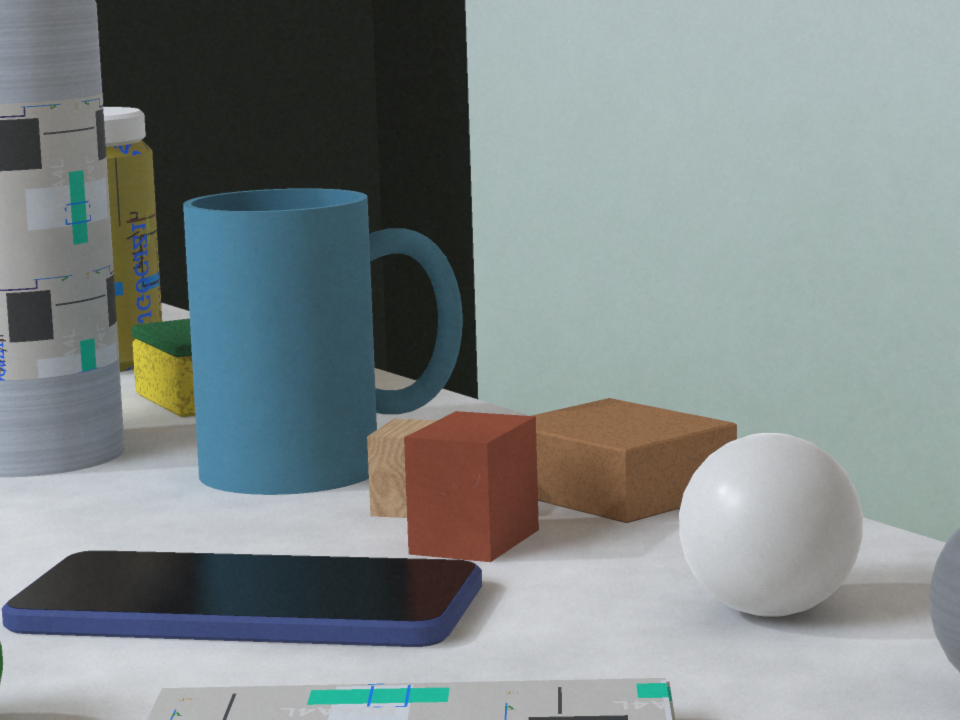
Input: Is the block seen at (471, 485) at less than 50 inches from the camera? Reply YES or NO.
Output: YES
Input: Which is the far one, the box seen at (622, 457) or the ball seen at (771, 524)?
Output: The box
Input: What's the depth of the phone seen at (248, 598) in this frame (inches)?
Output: ~28.2 inches
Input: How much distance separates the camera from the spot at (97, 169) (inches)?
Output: ~36.2 inches
